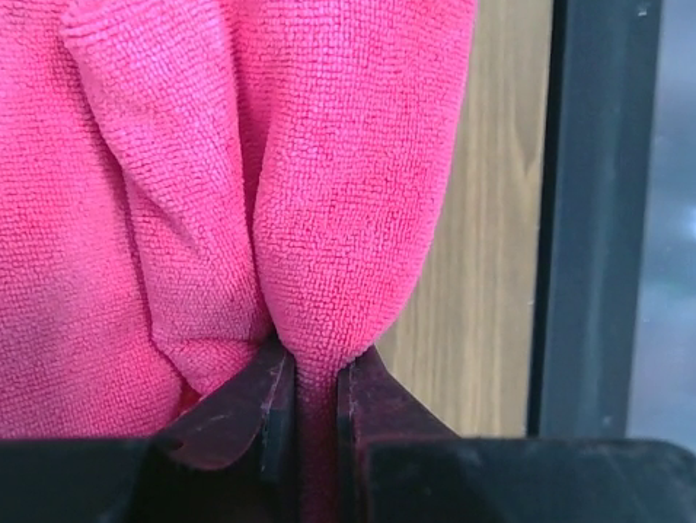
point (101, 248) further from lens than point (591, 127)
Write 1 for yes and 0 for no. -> 0
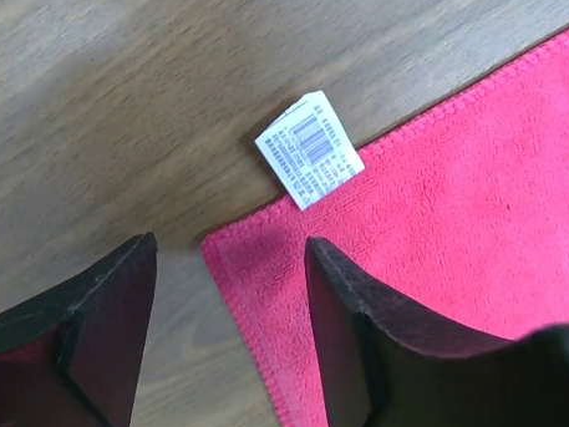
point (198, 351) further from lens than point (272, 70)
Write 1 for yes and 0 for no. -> 1
